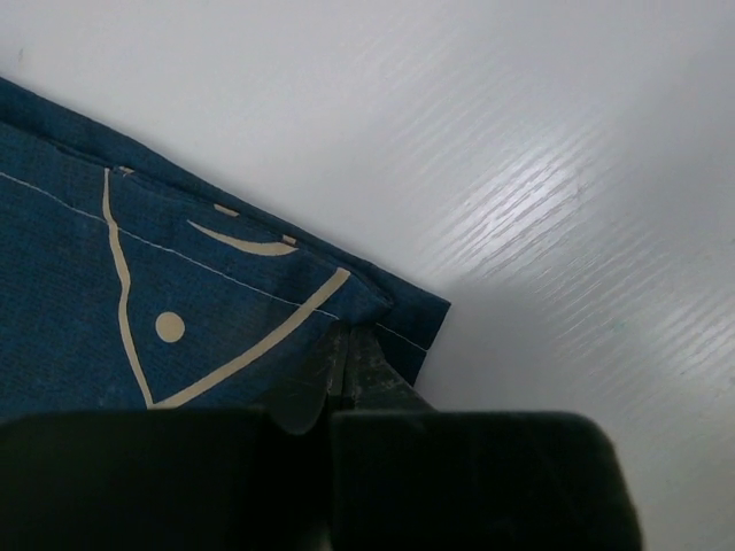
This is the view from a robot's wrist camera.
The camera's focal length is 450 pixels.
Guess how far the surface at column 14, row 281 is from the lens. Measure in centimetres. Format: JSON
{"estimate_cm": 15.9}
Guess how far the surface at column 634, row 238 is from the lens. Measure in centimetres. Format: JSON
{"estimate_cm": 12.5}
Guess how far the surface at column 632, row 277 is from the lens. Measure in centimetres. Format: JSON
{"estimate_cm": 12.5}
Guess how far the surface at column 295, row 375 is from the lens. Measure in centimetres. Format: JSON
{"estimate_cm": 9.8}
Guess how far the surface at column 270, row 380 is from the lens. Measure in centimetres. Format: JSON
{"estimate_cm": 14.4}
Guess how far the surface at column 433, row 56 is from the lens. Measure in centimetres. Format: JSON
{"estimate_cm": 13.8}
